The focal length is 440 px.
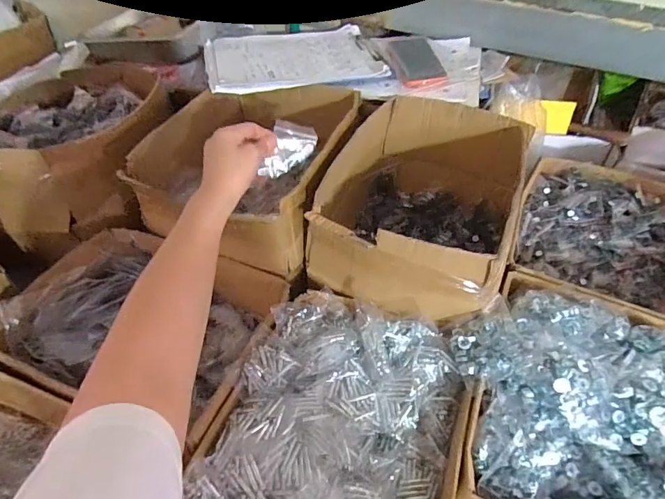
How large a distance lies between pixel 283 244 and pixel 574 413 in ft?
1.256

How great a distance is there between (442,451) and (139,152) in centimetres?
53.4

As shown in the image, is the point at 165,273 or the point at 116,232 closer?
the point at 165,273

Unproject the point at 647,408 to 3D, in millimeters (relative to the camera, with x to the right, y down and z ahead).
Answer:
(340, 171, 469)

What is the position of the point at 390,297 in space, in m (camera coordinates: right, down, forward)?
(0.074, 0.061, 0.556)

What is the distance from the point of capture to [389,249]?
50.5 centimetres

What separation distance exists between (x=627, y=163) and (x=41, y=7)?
1.582 m

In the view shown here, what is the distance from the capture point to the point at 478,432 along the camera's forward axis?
0.469m

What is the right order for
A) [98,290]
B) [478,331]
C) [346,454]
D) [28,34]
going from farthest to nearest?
[28,34] → [98,290] → [478,331] → [346,454]

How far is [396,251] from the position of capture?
0.504m

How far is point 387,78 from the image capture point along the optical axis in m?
0.751

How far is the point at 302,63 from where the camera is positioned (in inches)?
30.11

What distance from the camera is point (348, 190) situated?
28.66 inches

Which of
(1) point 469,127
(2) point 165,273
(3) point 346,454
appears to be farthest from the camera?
(1) point 469,127

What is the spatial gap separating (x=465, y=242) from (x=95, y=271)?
1.897 feet

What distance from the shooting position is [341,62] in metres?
0.771

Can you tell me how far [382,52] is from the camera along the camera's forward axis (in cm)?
79.5

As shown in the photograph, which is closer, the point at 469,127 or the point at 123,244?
the point at 123,244

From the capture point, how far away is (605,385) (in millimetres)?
472

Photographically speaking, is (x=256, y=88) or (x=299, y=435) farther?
(x=256, y=88)

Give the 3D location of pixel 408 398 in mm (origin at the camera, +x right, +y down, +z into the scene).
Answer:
(87, 173, 503)

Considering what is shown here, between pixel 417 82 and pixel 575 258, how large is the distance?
39.8 centimetres

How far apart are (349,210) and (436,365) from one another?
1.054 ft
